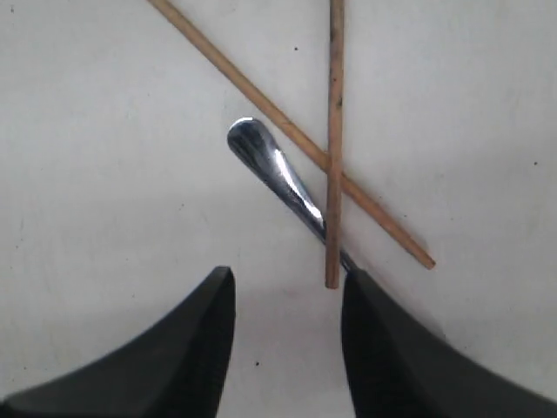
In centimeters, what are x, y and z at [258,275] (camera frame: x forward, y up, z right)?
(20.7, -4.0, -0.9)

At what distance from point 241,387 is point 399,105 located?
0.508 ft

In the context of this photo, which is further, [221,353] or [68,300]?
[68,300]

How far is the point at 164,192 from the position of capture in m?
0.204

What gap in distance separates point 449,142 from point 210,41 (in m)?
0.118

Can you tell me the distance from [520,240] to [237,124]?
0.464 feet

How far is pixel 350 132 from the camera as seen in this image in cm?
19.7

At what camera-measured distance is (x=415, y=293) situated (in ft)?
0.670

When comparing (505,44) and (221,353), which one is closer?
(221,353)

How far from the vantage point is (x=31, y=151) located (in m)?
0.205

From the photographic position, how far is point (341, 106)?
0.195 metres

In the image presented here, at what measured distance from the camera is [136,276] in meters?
0.210

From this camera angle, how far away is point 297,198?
0.659ft

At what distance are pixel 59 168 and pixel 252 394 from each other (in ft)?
0.473

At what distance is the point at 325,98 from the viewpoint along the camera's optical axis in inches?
7.71

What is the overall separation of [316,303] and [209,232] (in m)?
0.062

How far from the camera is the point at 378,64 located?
0.193 m

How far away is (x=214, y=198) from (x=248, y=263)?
0.115 feet

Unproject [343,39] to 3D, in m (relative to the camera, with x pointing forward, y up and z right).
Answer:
(0.192, 0.068, 0.029)

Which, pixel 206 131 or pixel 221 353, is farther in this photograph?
pixel 206 131

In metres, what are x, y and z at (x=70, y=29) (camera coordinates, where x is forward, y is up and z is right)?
(0.198, 0.074, -0.094)
